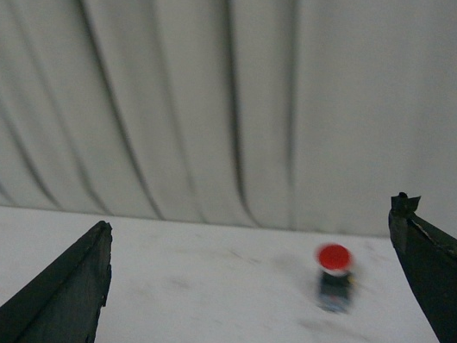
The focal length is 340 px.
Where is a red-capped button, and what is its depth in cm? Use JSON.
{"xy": [334, 257], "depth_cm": 37.2}
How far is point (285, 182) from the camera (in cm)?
46.8
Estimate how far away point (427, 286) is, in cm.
8.5
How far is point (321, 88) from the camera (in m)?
0.375
